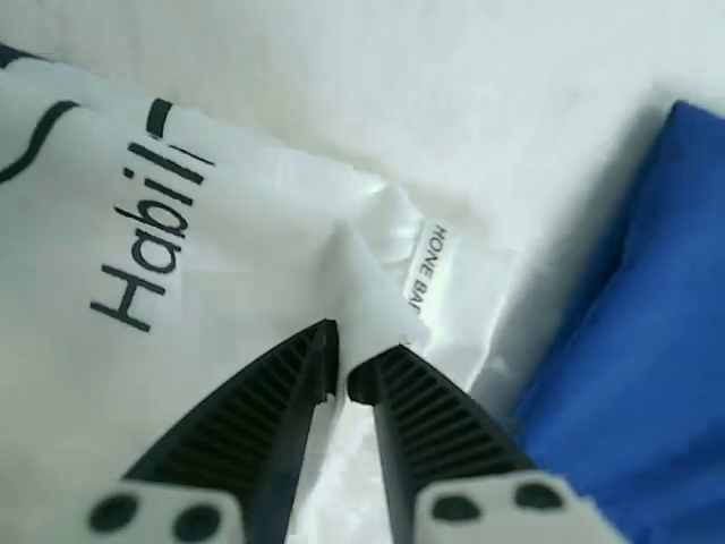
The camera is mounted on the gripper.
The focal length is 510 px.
What's the range from the camera to the point at (170, 187) in centimetres? Answer in JSON. Answer: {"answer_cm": 14.2}
For the log: distance between the point at (170, 187) and the point at (18, 351) in centimetres? Answer in JSON. Answer: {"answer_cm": 7.6}
How far from the point at (425, 95) is the point at (476, 296) in centimetres? Answer in JSON. Answer: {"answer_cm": 6.0}
Which has more distance from the camera: the point at (425, 95) or the point at (18, 351)? Answer in JSON. Answer: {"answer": "point at (18, 351)"}
What distance is the point at (93, 348) from the camera at in centimetres? Answer in JSON. Answer: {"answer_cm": 15.9}
